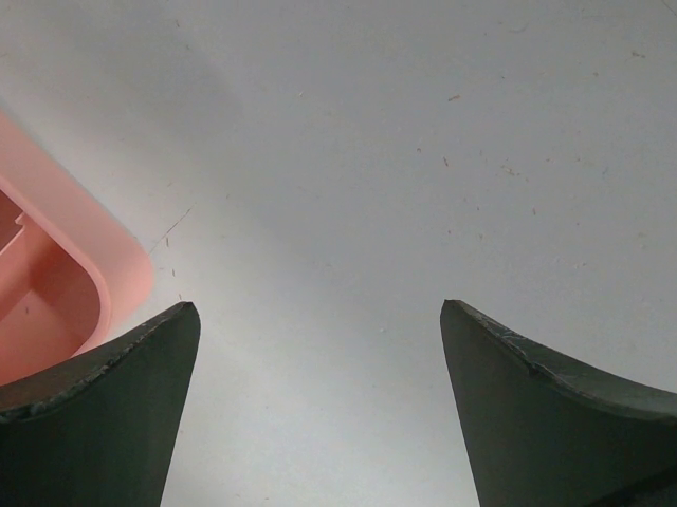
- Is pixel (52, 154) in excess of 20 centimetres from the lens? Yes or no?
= yes
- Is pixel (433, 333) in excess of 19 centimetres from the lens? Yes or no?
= yes
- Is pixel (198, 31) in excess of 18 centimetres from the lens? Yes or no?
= yes
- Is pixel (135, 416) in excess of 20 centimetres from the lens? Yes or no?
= no
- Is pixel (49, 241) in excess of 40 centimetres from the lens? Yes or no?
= no
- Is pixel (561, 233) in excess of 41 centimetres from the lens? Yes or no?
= no
